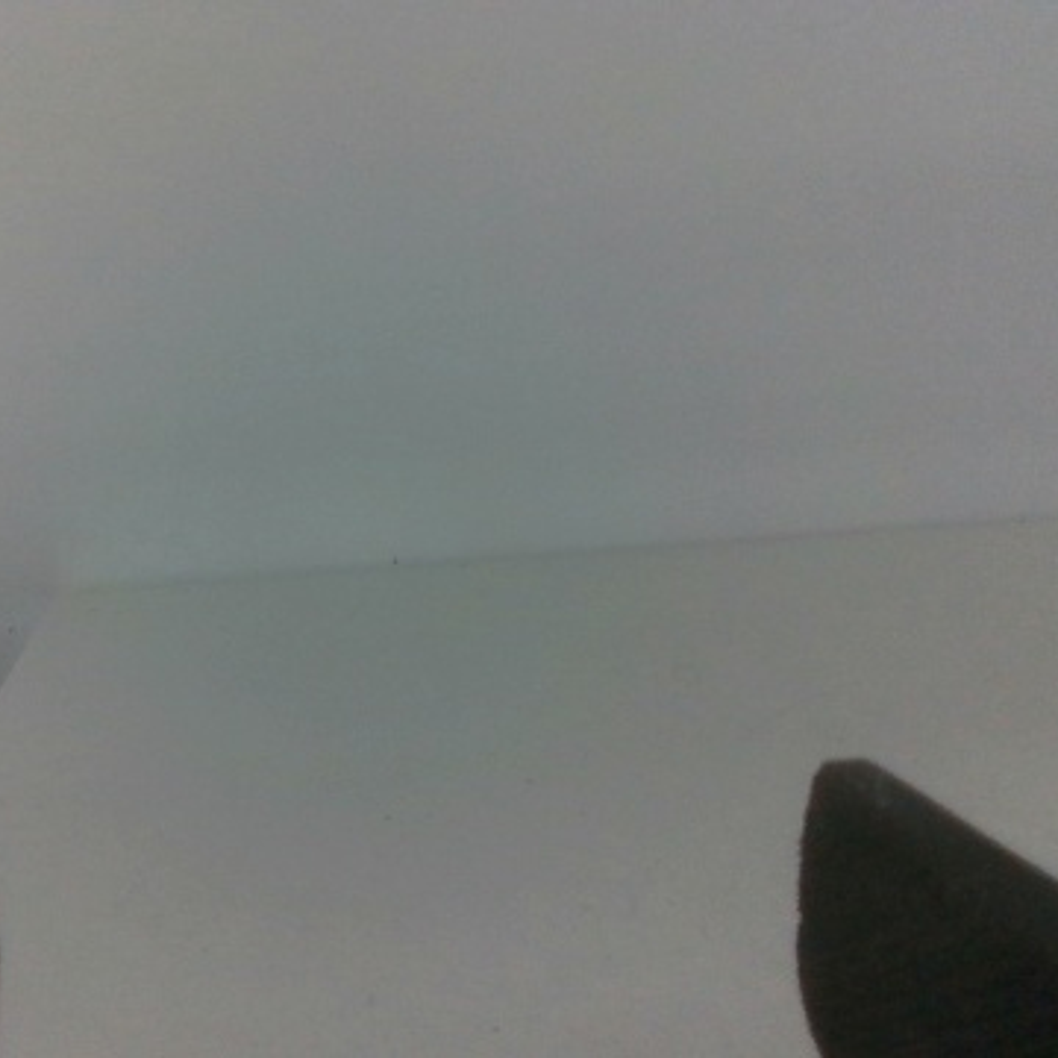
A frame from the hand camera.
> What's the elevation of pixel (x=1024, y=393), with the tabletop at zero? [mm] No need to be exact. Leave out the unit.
60
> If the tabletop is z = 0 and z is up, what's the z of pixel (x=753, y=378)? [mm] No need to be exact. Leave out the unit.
80
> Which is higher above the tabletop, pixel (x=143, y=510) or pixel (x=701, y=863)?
pixel (x=143, y=510)
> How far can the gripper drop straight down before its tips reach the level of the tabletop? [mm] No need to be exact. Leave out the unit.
196
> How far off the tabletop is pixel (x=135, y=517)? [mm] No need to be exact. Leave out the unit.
36
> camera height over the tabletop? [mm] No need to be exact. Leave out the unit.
268
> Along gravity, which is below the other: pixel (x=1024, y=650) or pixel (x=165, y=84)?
pixel (x=1024, y=650)
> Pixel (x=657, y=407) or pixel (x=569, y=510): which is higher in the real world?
pixel (x=657, y=407)
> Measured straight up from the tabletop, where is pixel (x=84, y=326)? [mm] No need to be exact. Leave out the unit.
134
